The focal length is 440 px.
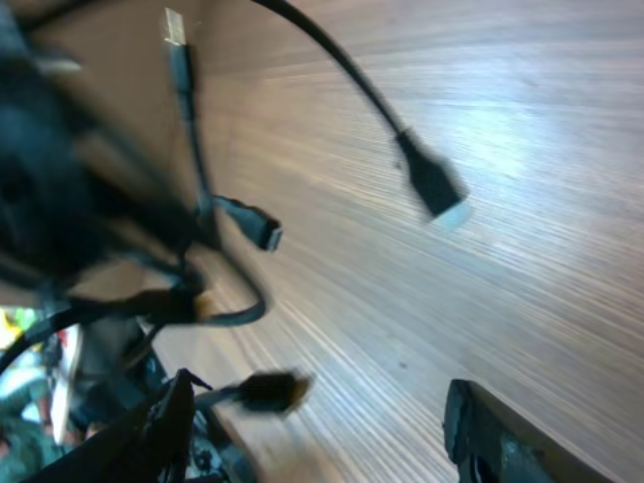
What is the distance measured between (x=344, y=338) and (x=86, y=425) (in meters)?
2.127

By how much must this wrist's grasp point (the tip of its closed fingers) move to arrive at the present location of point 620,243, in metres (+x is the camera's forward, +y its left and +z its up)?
(0.149, -0.169, 0.033)

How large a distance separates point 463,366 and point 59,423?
230.0 centimetres

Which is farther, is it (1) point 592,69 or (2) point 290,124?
(2) point 290,124

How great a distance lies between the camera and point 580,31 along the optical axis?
0.272 metres

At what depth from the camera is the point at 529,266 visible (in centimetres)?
28.3

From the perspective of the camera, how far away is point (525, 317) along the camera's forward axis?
0.925 feet

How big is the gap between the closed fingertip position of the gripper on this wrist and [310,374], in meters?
0.370

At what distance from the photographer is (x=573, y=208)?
0.869 ft

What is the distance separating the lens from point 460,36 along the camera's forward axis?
0.345 m

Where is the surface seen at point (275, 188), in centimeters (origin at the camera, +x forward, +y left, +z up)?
(54.3, 5.7, 6.6)

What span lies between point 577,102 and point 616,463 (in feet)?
0.694

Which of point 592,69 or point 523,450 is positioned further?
point 592,69

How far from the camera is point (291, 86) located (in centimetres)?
53.7

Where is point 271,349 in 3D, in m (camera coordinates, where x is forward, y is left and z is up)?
(0.512, 0.059, -0.127)

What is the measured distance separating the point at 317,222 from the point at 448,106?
0.602 ft

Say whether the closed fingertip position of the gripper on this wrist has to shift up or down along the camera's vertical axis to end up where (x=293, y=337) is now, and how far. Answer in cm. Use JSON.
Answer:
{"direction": "down", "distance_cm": 7.1}

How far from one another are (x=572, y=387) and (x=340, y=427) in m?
0.220

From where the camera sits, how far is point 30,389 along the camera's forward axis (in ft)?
6.844

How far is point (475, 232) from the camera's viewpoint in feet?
1.039

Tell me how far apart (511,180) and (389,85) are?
161 mm

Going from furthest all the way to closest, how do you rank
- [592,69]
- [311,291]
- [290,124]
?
[290,124] > [311,291] > [592,69]

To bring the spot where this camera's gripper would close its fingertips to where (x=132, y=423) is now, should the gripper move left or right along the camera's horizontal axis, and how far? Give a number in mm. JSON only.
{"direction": "left", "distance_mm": 32}

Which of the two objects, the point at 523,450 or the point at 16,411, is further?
the point at 16,411

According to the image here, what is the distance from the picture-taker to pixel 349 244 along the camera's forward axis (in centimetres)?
42.3

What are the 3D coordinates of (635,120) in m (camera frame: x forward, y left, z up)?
(0.244, -0.179, 0.069)

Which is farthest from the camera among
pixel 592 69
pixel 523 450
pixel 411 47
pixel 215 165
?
pixel 215 165
